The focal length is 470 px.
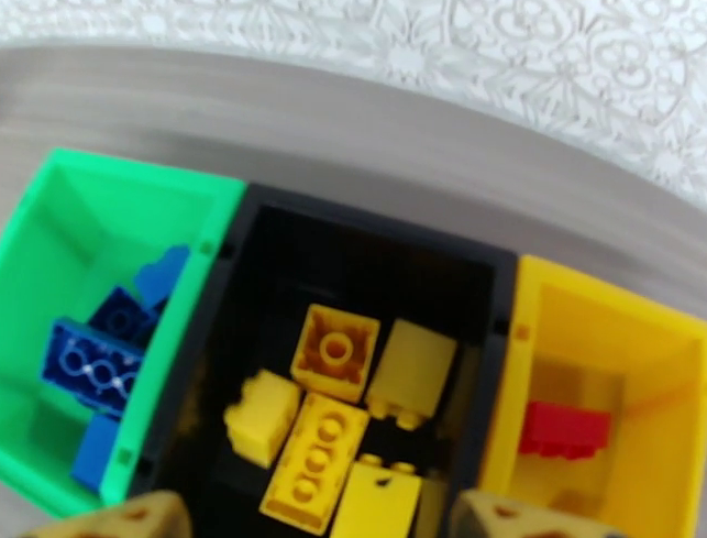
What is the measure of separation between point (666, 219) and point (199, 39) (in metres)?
0.436

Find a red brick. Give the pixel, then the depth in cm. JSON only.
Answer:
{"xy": [564, 428], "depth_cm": 19.3}

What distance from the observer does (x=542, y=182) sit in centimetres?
29.9

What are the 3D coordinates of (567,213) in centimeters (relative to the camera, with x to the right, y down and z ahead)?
(14.8, -3.9, 28.9)

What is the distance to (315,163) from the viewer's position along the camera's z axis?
0.969ft

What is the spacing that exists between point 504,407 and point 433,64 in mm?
277

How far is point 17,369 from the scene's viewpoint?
0.643 feet

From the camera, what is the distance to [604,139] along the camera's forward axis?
32.9 centimetres

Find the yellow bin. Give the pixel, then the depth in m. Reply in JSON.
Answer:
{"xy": [614, 315], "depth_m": 0.183}

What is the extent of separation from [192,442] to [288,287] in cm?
10.0

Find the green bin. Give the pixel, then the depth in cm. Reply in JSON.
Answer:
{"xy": [31, 250], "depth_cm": 19.6}

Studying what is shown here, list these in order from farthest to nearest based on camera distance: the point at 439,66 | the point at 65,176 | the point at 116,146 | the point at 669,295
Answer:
the point at 439,66 > the point at 116,146 > the point at 669,295 > the point at 65,176

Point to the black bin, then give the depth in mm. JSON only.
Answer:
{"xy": [362, 239], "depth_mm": 190}

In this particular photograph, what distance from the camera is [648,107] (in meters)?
0.281

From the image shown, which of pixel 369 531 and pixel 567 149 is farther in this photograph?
pixel 567 149

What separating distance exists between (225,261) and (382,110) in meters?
0.194

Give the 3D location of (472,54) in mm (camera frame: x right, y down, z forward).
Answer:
(92, -163, 313)

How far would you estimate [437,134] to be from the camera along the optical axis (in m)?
0.311

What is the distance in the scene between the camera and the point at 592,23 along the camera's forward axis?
0.246 m

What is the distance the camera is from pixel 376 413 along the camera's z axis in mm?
214

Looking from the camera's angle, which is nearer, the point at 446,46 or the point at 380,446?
the point at 380,446
